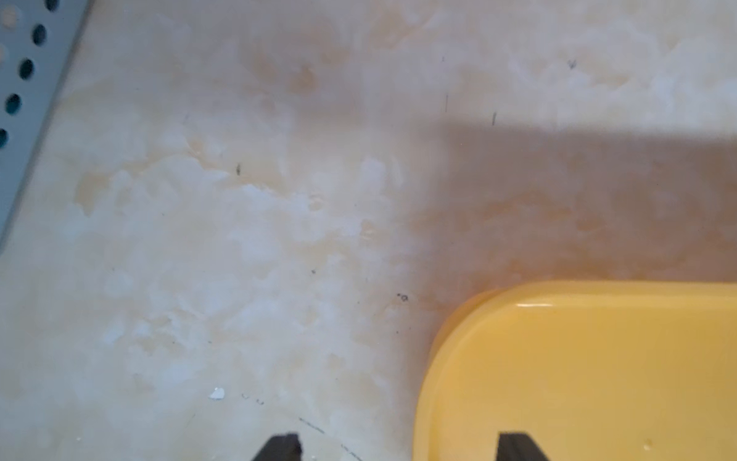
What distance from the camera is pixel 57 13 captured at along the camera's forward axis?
18.6cm

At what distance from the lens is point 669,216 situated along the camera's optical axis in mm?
200

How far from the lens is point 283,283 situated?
0.205 metres

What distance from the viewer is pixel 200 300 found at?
8.13 inches

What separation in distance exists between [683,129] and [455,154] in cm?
11.7

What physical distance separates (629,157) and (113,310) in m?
0.262

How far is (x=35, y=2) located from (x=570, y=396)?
284 millimetres

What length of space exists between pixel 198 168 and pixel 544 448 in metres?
0.211

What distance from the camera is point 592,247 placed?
0.660ft

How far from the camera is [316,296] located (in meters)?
0.205

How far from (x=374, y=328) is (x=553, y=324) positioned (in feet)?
0.286

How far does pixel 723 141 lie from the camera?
0.653 feet

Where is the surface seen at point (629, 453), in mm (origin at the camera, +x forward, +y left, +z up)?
(198, -129, -102)

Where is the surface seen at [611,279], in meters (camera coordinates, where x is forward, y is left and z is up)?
(0.201, -0.122, -0.023)

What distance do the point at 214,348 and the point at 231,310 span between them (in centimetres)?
1.9

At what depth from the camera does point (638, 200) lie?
20.0cm

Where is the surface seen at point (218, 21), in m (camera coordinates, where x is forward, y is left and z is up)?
(0.205, 0.072, 0.095)

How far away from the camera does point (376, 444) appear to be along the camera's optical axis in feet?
0.672
